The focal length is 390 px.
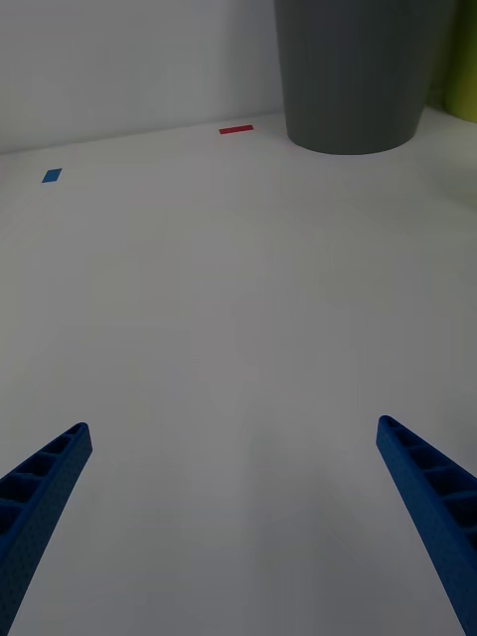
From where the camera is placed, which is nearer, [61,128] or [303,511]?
[303,511]

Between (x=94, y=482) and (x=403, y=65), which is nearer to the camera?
(x=94, y=482)

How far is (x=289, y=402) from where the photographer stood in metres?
0.22

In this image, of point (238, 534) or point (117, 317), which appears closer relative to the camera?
point (238, 534)

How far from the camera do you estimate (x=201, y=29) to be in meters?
0.48

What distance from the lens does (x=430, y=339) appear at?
241mm

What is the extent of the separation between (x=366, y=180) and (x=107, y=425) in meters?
0.34

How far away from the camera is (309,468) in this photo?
0.19m

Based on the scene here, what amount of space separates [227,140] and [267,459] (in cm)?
43.5

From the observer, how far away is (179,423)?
21.8 centimetres

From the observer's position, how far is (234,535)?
0.17 m

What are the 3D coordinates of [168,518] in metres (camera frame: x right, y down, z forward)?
(-0.032, 0.093, 0.183)

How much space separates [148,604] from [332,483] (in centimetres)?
9.5

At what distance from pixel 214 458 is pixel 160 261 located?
0.18m

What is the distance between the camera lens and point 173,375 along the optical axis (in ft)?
0.80

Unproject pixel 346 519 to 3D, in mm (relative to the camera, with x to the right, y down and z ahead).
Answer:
(49, 90, 174)

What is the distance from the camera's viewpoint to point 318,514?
17.7 cm

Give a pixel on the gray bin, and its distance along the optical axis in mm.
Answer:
[359,75], 380 mm
